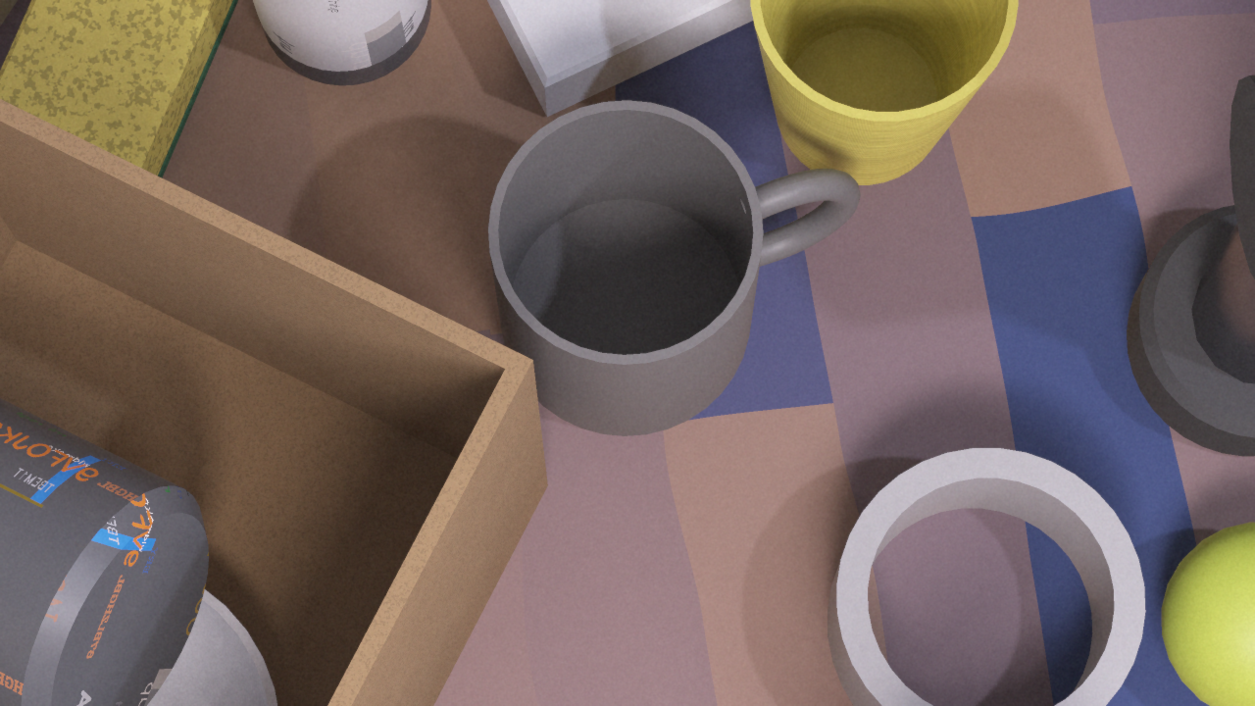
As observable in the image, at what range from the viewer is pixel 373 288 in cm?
88.9

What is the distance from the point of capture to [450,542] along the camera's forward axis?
896 mm

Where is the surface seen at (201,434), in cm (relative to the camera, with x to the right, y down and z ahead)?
(-13.9, 2.7, 105.0)

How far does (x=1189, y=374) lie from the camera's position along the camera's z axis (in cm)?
102.2

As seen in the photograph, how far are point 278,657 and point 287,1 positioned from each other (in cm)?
20.9

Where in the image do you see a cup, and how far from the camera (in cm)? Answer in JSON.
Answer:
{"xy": [876, 75], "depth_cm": 107.9}

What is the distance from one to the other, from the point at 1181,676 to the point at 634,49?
0.268 metres

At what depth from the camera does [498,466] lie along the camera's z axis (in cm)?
91.7

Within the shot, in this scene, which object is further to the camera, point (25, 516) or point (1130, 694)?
point (1130, 694)

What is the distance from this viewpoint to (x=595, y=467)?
105.1 cm

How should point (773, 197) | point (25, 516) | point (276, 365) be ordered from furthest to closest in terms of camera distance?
point (276, 365), point (773, 197), point (25, 516)

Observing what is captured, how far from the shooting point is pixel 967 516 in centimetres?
104.7

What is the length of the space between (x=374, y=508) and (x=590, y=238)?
114mm

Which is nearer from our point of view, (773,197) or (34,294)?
(773,197)

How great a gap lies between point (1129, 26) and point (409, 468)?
28.5cm

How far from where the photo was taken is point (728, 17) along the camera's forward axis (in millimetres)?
1071

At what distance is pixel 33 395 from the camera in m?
1.054

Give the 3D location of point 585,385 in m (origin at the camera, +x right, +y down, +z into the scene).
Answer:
(-0.013, 0.010, 0.993)
